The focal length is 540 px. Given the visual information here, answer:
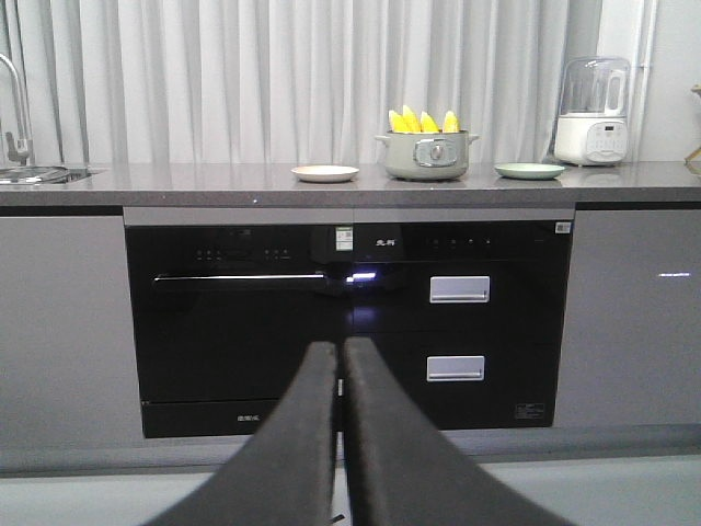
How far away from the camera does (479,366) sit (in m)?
1.557

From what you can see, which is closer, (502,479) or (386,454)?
(386,454)

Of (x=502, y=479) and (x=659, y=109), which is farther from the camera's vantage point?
(x=659, y=109)

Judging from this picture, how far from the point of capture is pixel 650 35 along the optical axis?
1947mm

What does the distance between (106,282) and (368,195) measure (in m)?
0.705

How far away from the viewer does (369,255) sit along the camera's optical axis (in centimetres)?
145.4

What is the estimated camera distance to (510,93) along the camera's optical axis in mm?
2001

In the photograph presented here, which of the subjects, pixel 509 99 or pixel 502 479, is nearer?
pixel 502 479

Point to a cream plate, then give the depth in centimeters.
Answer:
[325,171], 163.7 centimeters

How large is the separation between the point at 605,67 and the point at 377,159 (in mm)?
822

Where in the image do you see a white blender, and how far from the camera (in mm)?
(592, 113), 1859 mm

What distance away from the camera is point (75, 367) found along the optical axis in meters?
1.441

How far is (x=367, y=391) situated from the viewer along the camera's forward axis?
0.096 meters

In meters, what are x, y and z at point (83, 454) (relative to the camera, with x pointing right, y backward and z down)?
(-0.718, -1.534, 0.604)

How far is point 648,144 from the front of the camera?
6.751 ft

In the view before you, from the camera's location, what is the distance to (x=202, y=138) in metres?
1.974

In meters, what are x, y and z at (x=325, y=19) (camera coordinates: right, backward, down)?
(-0.049, -1.896, -0.764)

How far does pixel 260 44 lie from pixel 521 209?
1.079 metres

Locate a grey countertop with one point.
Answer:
(165, 176)

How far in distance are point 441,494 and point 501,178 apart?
5.405 feet
